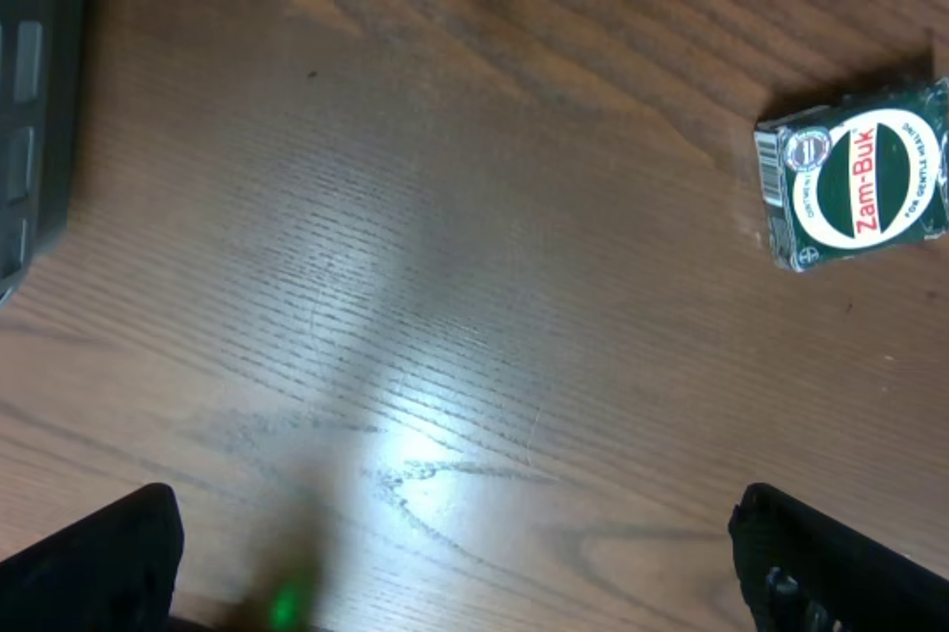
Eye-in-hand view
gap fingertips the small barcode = 22.1 centimetres
